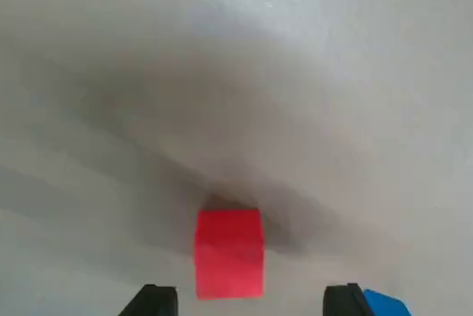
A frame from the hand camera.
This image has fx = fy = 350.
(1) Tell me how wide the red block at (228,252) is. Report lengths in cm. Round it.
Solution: Just about 3 cm.
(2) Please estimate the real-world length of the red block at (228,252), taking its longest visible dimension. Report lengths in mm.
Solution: 48 mm.
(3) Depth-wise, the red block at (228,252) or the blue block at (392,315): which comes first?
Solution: Closer: the red block
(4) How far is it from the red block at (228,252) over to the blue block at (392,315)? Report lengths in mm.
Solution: Around 129 mm.
